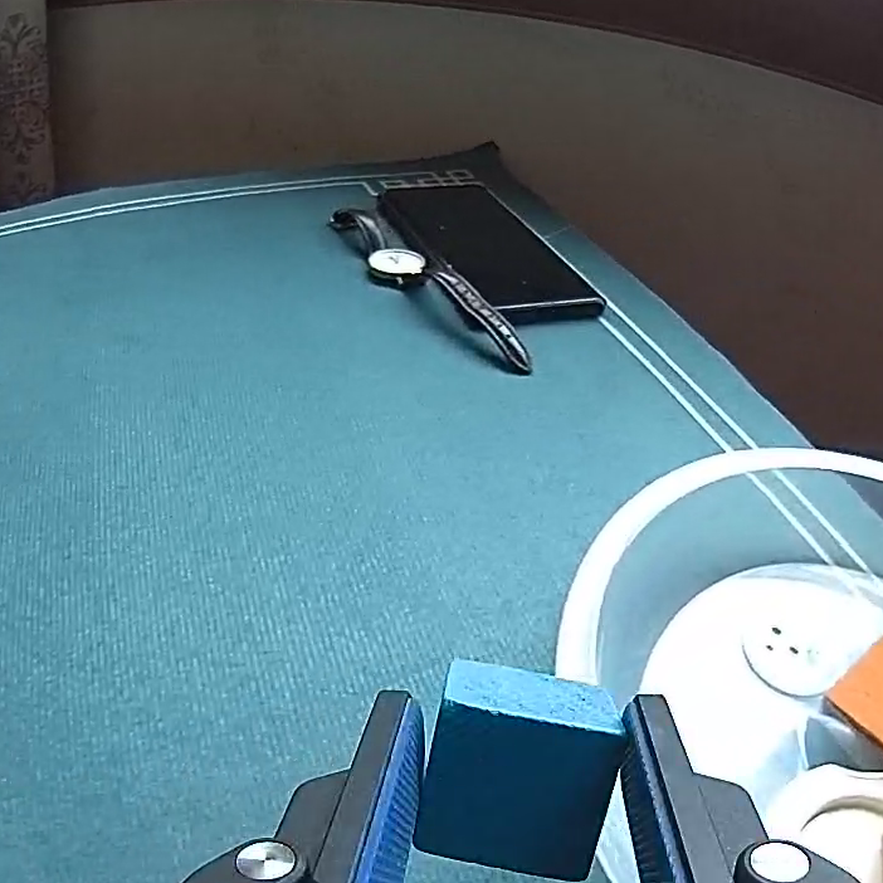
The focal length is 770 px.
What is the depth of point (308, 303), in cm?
36.3
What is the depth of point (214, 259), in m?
0.382
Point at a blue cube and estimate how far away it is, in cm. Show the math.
Location: (525, 751)
Opposite edges: (431, 751), (610, 792)
Size in the image = √((610 − 431)² + (792 − 751)²) = 184 px
Actual size ≈ 2.8 cm
Depth = focal length × actual size ÷ size in the image = 770 × 2.8 ÷ 184 = 11.7 cm
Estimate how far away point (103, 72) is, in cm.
54.9
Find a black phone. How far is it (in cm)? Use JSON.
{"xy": [454, 224], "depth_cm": 43.1}
